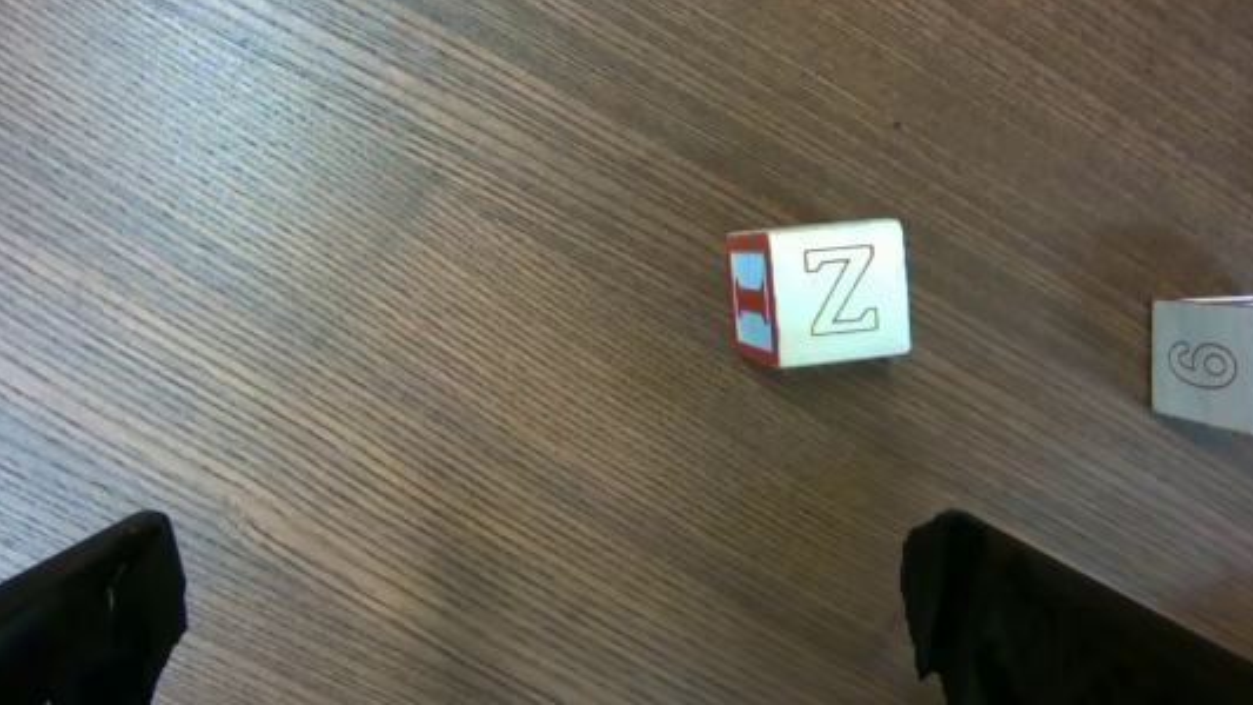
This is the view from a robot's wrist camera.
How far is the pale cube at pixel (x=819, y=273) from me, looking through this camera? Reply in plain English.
From the viewpoint of this photo, the pale cube at pixel (x=819, y=273) is 16.3 cm away.
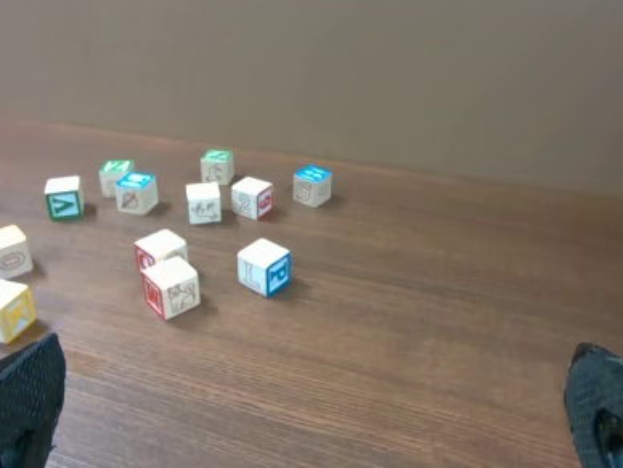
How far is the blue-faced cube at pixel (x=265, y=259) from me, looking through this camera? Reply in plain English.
From the viewpoint of this photo, the blue-faced cube at pixel (x=265, y=259) is 39.7 cm away.
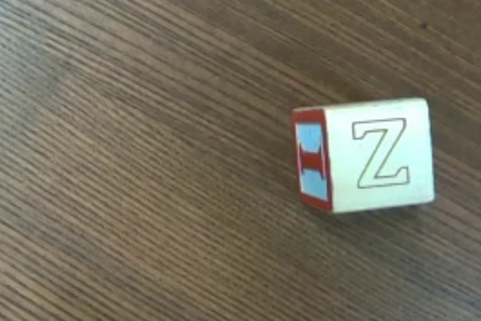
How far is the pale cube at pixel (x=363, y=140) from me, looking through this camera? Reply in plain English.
From the viewpoint of this photo, the pale cube at pixel (x=363, y=140) is 16.3 cm away.
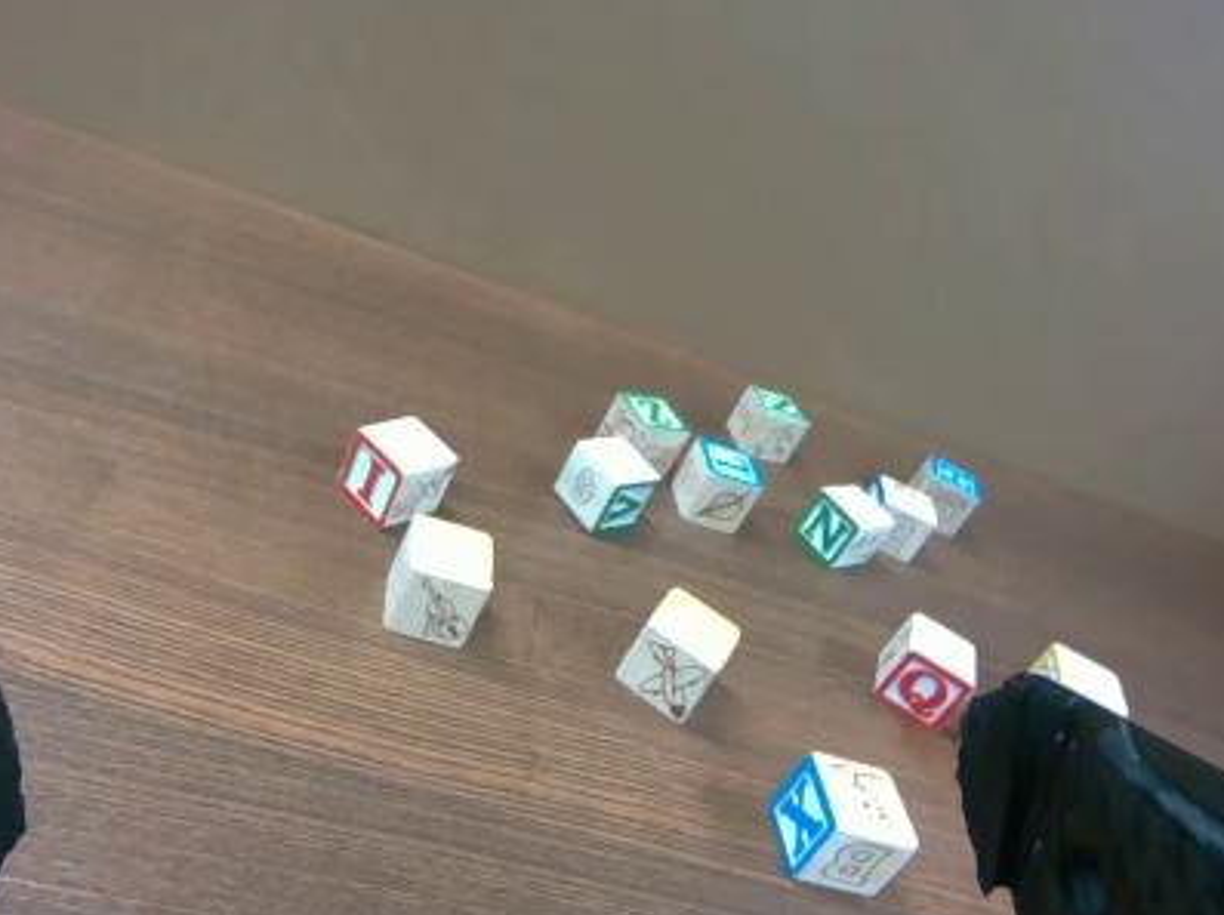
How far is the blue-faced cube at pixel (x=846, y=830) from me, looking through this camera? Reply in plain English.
From the viewpoint of this photo, the blue-faced cube at pixel (x=846, y=830) is 31.1 cm away.
